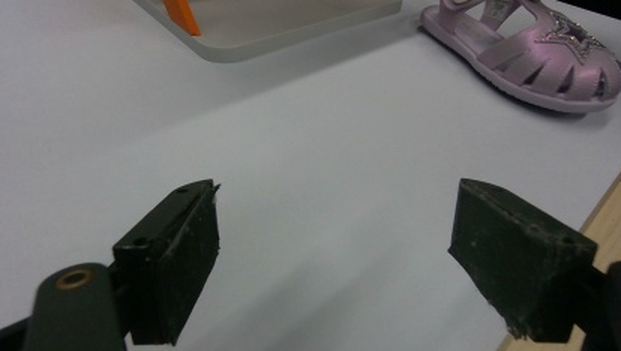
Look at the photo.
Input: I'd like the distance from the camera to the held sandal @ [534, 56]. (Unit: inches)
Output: 9.2 in
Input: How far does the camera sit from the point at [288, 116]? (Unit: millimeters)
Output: 212 mm
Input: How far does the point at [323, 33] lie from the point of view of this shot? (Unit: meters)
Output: 0.297 m
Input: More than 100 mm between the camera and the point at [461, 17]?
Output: yes
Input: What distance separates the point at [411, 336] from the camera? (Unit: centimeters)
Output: 12.5 cm
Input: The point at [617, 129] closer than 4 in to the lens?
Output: no
